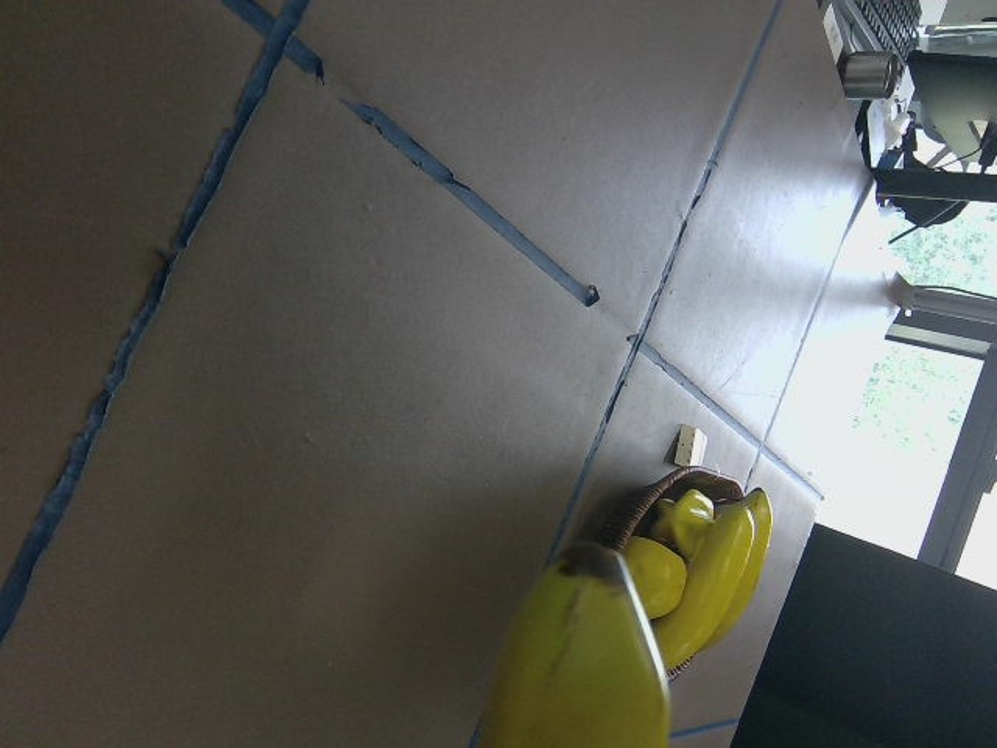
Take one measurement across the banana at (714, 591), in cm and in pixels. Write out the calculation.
Real size ≈ 4.5 cm
Edges: (687, 575), (731, 601)
Apparent size = √((731 - 687)² + (601 - 575)²) = 51 px
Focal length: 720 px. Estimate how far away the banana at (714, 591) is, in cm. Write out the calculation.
Distance from the camera = focal length × real size / apparent size = 720 × 4.5 / 51 = 63.5 cm
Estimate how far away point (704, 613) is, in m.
0.619
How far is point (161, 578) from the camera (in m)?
0.341
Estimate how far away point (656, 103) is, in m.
0.552
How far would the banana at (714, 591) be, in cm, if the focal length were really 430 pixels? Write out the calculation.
Distance from the camera = focal length × real size / apparent size = 430 × 4.5 / 51 = 37.9 cm
